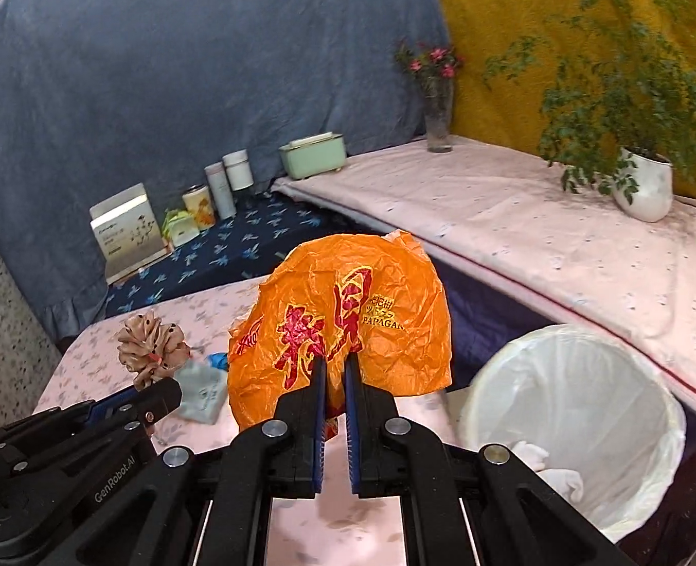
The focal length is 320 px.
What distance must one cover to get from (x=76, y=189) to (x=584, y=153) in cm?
131.9

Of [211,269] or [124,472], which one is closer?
[124,472]

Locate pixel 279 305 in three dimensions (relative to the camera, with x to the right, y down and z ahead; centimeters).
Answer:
(-3.0, 1.0, 13.6)

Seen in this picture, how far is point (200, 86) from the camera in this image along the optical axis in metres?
0.778

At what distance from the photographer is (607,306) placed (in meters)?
0.288

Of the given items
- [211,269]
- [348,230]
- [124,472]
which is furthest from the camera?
[348,230]

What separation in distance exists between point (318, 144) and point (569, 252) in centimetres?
75.1

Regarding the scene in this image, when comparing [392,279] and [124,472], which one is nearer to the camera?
[124,472]

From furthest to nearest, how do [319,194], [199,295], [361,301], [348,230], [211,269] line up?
[348,230]
[319,194]
[211,269]
[199,295]
[361,301]

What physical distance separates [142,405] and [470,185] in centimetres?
75.1

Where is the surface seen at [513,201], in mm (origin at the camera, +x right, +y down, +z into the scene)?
(342, -167, 579)

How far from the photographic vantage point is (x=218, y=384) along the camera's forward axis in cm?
34.2

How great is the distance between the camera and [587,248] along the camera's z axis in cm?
40.3

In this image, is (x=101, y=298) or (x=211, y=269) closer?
(x=211, y=269)

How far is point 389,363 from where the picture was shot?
120 mm

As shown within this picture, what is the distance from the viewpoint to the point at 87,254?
0.761m

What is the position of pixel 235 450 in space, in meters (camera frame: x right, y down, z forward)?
(-0.026, 0.040, 0.065)

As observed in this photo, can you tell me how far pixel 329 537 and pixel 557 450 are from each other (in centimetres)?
36.5

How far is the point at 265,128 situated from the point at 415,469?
1.098m

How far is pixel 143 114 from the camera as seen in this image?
722mm

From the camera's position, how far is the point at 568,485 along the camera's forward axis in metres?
0.301

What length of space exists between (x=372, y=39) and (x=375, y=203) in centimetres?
76.7

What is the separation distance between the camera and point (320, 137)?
2.969ft
